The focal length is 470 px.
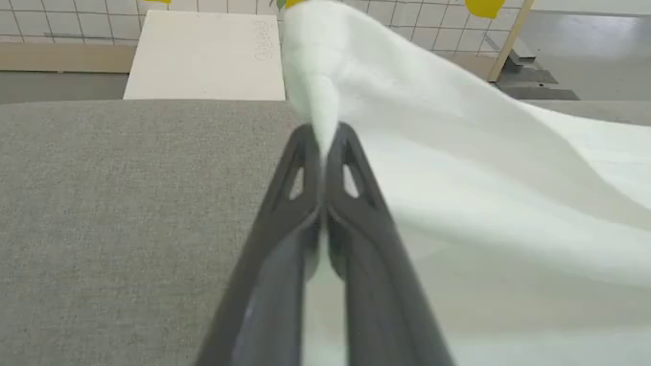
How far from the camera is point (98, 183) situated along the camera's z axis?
273 millimetres

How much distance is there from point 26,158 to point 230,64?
0.449 m

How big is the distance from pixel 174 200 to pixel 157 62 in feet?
1.569

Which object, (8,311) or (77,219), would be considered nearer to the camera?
(8,311)

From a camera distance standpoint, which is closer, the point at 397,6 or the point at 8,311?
the point at 8,311

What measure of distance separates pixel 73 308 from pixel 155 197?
7.1 centimetres

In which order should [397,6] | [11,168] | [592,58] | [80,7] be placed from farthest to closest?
[592,58], [397,6], [80,7], [11,168]

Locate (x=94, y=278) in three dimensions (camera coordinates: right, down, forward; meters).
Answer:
(-0.113, 0.046, 0.234)

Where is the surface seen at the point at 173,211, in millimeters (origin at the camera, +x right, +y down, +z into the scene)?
(-86, 15, 265)

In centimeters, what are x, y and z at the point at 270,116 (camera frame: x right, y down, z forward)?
(-3.9, -4.8, 33.0)

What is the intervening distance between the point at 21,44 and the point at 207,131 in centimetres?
67.2

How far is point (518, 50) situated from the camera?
0.953m

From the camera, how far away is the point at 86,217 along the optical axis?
256mm

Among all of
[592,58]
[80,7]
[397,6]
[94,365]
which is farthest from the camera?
[592,58]

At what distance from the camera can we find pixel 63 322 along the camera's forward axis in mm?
218

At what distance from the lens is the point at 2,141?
0.287 meters

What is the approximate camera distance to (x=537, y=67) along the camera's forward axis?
41.24 inches

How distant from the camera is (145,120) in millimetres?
314

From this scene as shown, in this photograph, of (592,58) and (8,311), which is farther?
(592,58)

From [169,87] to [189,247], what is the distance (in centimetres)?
45.7

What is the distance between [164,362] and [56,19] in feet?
2.427

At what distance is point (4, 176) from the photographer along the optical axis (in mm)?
269

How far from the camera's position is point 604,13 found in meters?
1.134
